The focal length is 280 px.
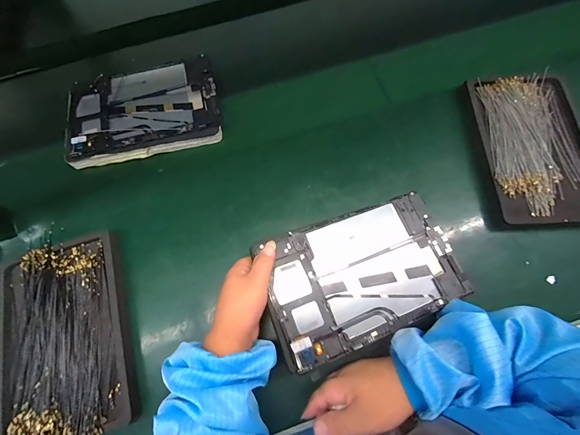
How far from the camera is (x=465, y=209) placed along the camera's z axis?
40.5 centimetres

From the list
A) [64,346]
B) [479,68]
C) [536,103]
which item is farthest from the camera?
[479,68]

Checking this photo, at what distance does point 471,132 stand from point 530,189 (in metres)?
0.114

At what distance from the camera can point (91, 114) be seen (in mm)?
452

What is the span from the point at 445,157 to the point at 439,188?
0.162ft

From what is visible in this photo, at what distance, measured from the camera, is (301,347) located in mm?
304

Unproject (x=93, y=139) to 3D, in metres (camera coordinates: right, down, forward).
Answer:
(-0.314, -0.124, 0.439)

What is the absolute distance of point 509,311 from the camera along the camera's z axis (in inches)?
11.03

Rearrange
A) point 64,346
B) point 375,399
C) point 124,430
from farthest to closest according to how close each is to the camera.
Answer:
point 64,346 > point 124,430 > point 375,399

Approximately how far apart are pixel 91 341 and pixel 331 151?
428mm

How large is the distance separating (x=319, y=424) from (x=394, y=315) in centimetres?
14.0

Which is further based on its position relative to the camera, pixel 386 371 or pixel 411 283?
pixel 411 283

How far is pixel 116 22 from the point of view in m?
1.031

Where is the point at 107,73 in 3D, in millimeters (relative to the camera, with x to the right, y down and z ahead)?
(-634, -500, 953)

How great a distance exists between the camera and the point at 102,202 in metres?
0.419

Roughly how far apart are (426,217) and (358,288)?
0.455ft

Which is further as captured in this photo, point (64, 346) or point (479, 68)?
point (479, 68)

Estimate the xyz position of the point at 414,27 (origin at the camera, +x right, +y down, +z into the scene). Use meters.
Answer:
(0.296, -0.454, 0.658)

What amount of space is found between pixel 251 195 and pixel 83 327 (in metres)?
0.284

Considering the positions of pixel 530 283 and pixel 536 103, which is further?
pixel 536 103

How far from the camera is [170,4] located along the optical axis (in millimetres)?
1022

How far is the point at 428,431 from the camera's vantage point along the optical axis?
0.788 ft

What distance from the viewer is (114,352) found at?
0.346 meters
